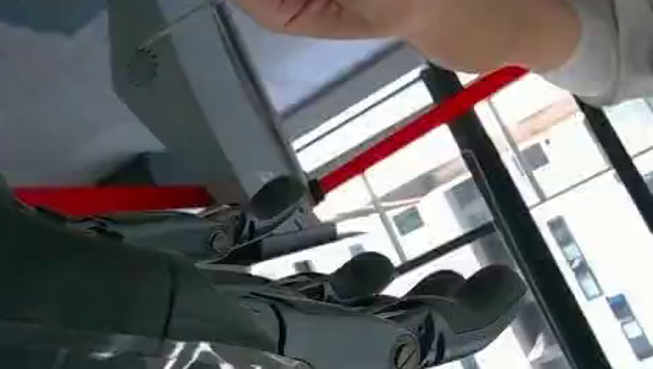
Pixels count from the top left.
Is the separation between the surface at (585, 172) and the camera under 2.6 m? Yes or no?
No
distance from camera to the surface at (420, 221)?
Estimated at 3.82 m.
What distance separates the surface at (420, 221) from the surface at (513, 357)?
approx 0.96 m
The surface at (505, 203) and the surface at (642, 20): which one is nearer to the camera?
It looks like the surface at (642, 20) is nearer.
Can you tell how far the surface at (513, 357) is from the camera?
Roughly 3.51 m from the viewpoint.
